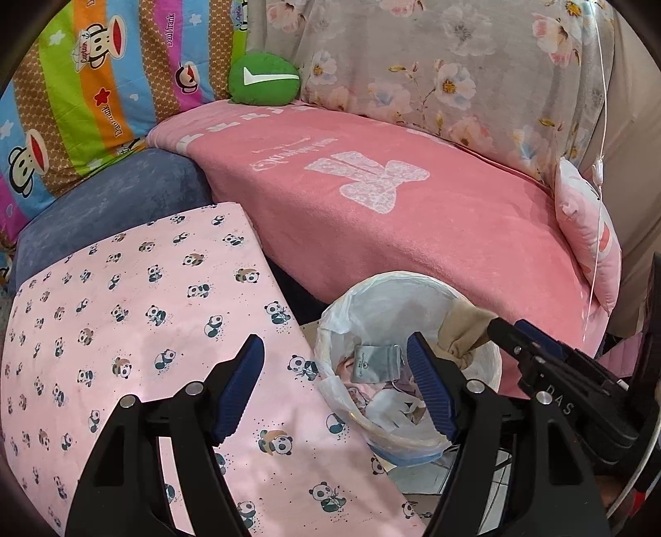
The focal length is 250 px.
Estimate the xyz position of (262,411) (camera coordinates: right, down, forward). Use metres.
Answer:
(-0.076, 0.145, 0.226)

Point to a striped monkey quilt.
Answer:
(83, 103)

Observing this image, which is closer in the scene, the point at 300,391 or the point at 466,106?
the point at 300,391

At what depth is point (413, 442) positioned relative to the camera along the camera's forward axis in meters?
0.203

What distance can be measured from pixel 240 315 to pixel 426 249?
287 mm

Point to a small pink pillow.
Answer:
(587, 236)

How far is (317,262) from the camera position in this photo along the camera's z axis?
1.672 feet

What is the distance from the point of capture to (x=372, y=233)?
0.407 meters

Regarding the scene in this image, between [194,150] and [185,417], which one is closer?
[185,417]

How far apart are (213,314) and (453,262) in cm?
35.3

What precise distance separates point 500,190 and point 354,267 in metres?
0.493

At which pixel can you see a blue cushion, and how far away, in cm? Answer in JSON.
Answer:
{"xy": [124, 198], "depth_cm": 49.6}

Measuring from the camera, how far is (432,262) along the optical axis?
37.2cm

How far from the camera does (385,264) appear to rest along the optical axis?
41.8 cm

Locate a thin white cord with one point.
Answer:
(599, 165)

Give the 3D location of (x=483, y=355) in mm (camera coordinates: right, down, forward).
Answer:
(210, 120, 307)

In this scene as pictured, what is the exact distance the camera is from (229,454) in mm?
188

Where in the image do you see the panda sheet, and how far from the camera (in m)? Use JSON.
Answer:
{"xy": [145, 331], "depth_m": 0.260}

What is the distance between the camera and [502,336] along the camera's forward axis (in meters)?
0.147

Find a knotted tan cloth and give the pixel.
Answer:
[465, 331]

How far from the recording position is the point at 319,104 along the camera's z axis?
1006 millimetres

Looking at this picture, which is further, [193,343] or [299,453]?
[193,343]

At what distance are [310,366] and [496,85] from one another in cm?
94.9
